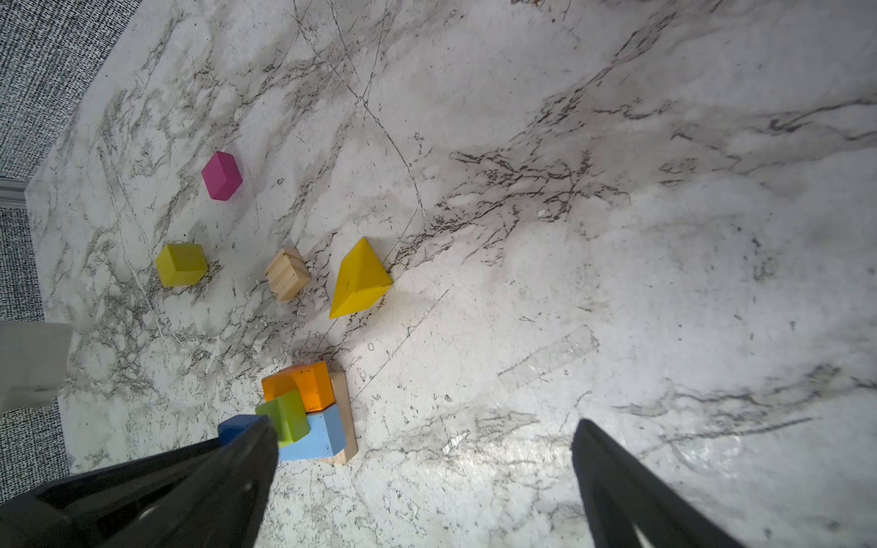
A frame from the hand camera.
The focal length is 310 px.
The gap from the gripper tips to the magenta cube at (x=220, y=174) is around 11.3 inches.
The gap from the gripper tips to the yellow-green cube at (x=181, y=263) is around 12.3 inches.
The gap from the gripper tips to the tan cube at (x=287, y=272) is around 7.4 inches.
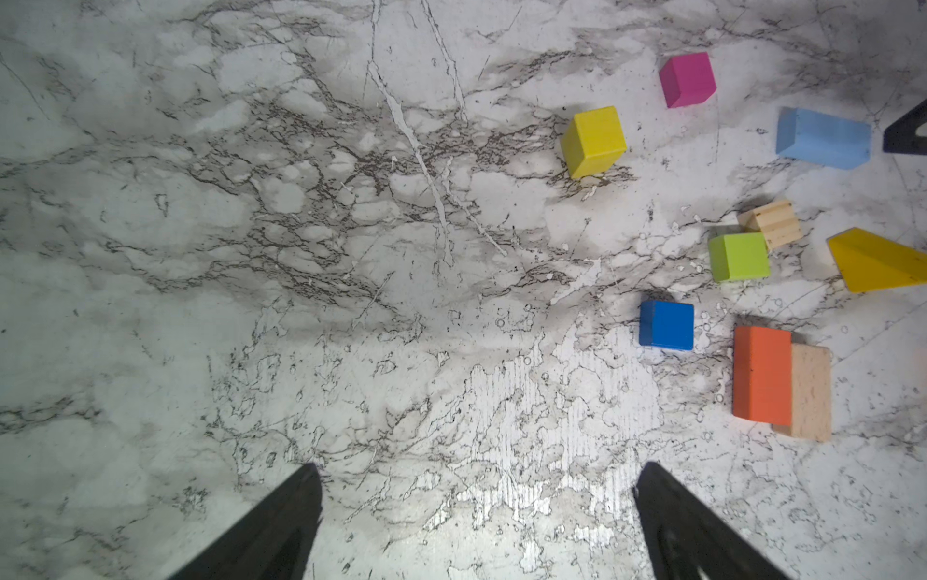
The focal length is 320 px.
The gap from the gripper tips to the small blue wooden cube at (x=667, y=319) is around 7.3 inches.
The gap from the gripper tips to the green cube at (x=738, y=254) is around 9.5 inches.
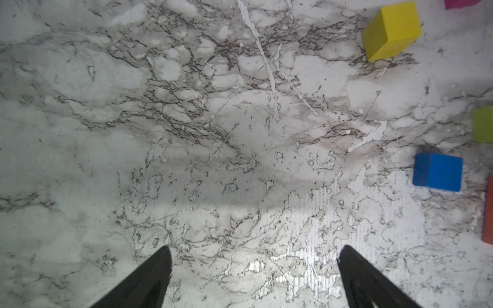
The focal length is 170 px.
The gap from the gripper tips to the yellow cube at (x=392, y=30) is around 8.0 inches.
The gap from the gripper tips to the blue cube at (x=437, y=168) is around 7.2 inches.
